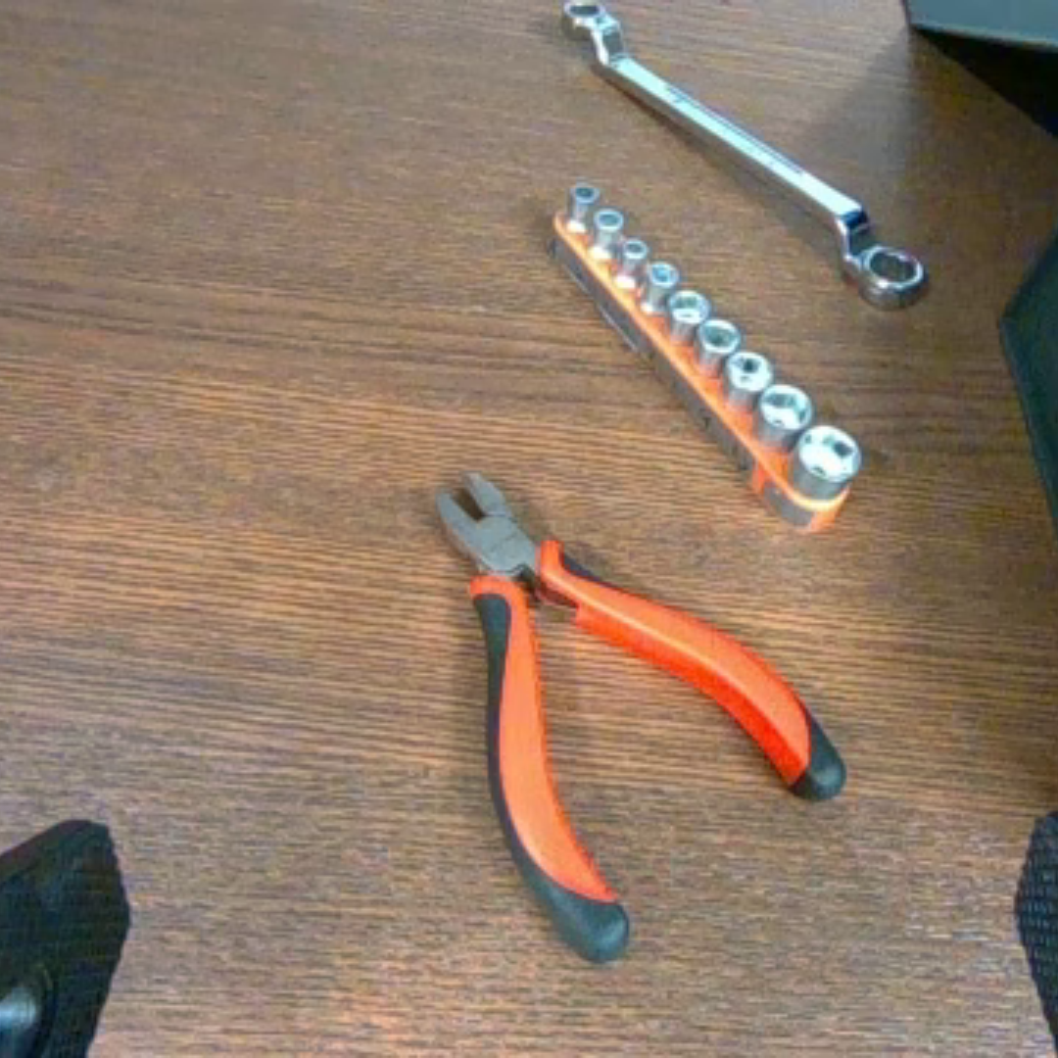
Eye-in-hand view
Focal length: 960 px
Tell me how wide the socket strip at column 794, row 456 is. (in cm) roughly 2.3 cm
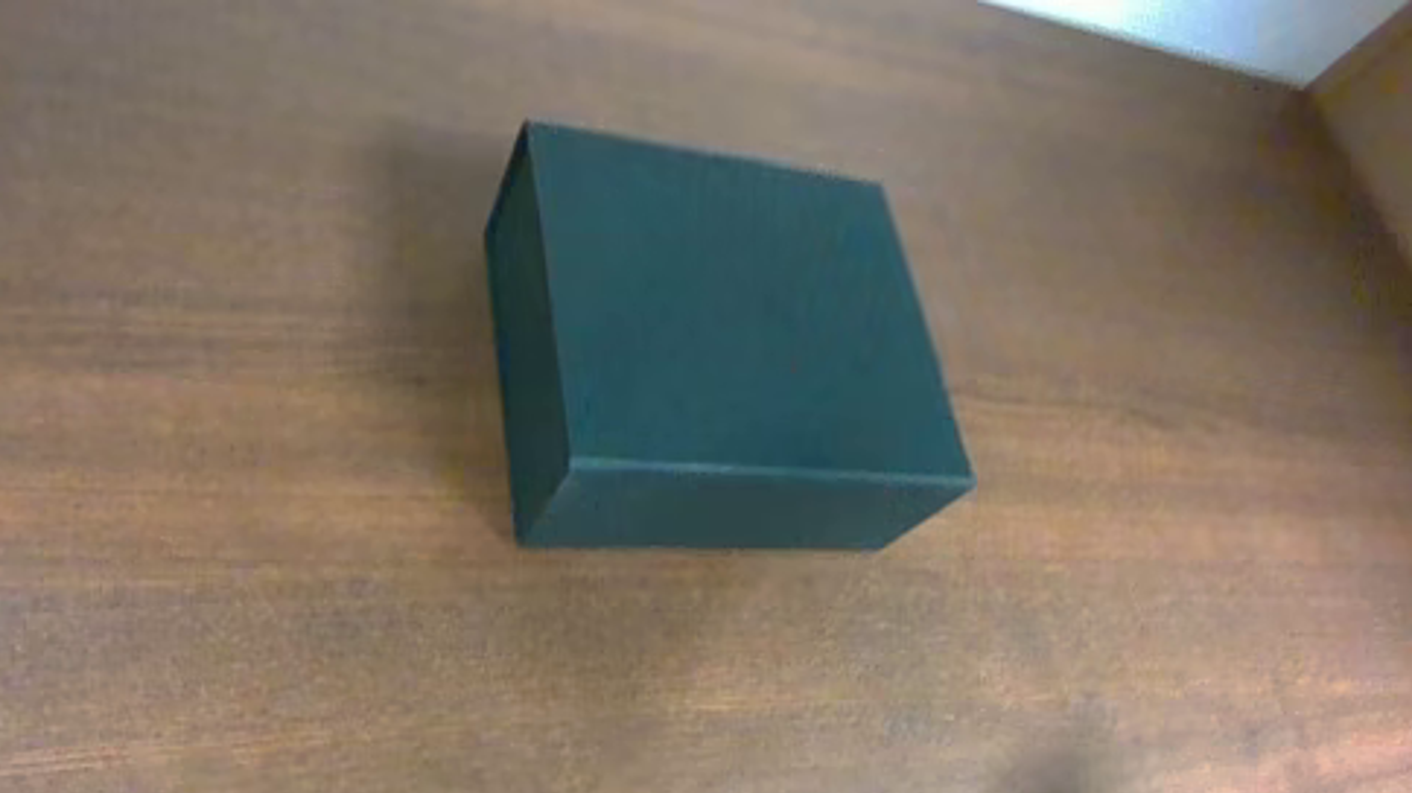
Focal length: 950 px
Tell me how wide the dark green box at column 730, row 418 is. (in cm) roughly 21.4 cm
